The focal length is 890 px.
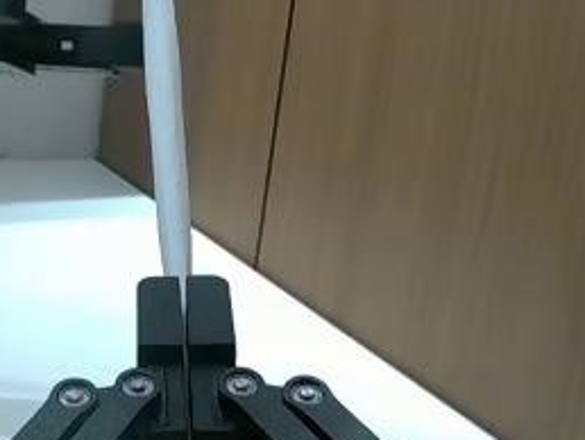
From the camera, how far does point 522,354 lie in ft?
1.958

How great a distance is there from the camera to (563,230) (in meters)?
0.564

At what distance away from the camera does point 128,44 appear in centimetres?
33.1

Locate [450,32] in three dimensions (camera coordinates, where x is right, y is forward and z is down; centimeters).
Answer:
(10.5, 62.1, -12.8)

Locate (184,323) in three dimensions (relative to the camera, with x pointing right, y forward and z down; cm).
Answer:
(-2.0, 16.6, 1.9)

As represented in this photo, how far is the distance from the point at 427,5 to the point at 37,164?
58.4 centimetres

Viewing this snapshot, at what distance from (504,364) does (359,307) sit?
14.0 cm

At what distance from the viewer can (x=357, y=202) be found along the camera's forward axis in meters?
0.713

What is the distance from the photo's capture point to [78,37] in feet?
1.116

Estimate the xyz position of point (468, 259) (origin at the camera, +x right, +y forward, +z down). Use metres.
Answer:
(0.112, 0.625, 0.024)

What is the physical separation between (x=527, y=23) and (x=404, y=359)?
0.257 meters

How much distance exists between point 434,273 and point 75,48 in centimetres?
37.4

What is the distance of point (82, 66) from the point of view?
0.343 metres

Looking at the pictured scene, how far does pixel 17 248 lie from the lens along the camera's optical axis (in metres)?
0.788

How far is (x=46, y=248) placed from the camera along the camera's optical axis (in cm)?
80.0

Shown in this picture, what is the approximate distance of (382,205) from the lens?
0.691m

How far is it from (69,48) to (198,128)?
1.878 ft

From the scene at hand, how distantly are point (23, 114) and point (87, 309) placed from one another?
43.4 cm
